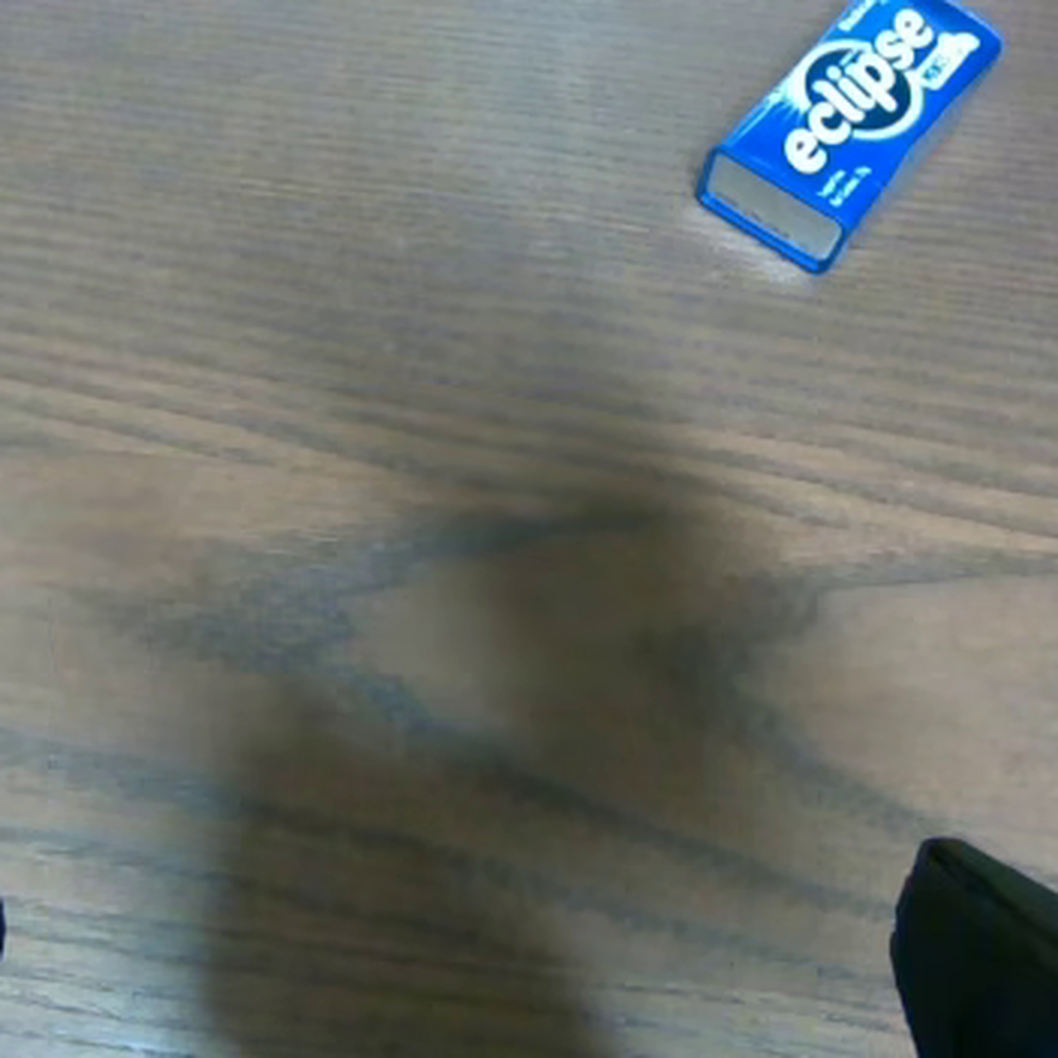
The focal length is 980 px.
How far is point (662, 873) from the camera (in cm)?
19.0
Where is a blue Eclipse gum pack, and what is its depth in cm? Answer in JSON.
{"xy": [798, 175], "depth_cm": 22.6}
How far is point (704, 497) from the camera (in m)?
0.219
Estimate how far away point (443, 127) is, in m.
0.258
